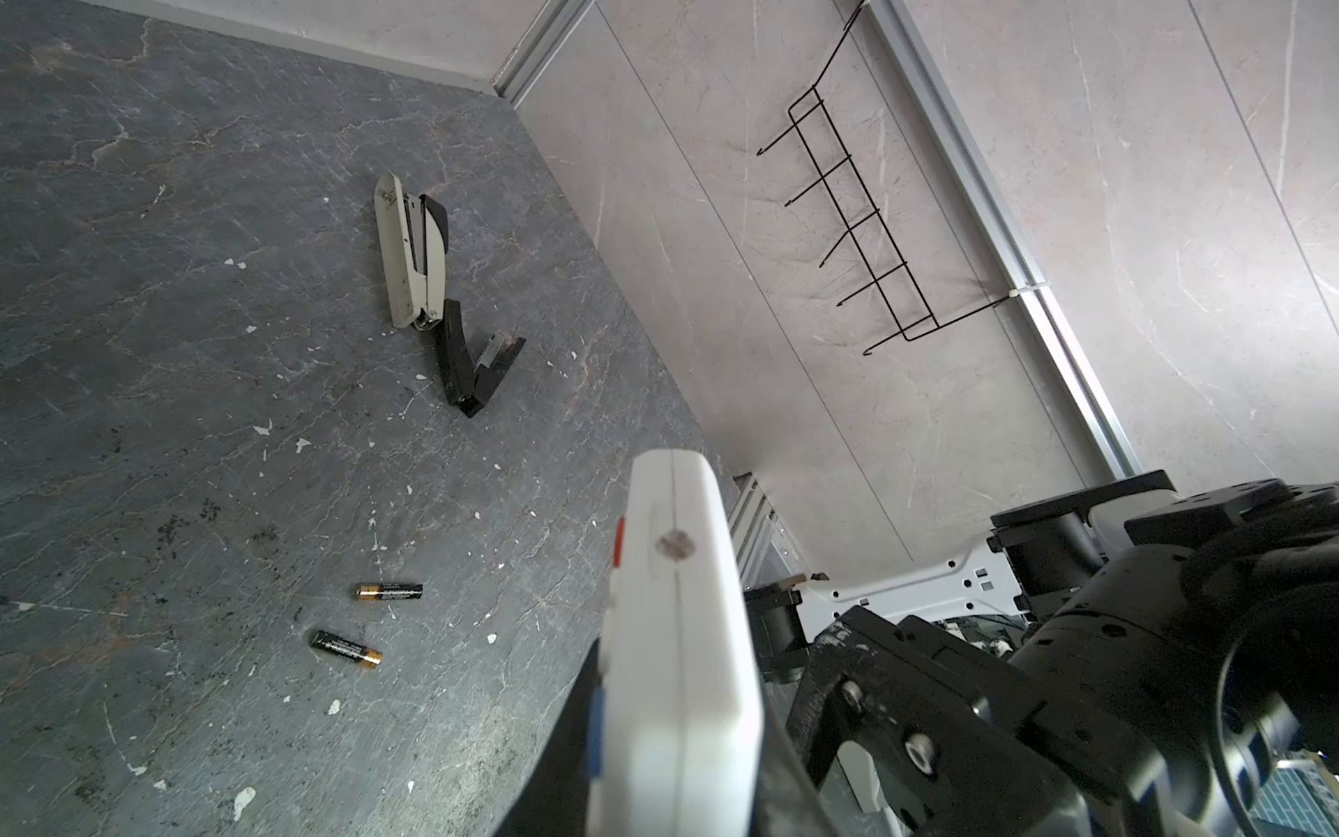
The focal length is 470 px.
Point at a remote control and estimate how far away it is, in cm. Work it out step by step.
Position in the image: (674, 615)
Edges: (600, 641), (752, 646)
Apparent size = sqrt((752 - 600)**2 + (646 - 641)**2) = 152 px
True size ~ 2.1 cm
Depth = focal length * true size / apparent size = 470 * 2.1 / 152 = 6.5 cm
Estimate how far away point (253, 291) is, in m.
0.360
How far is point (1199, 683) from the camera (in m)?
0.131
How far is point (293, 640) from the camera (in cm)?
30.0
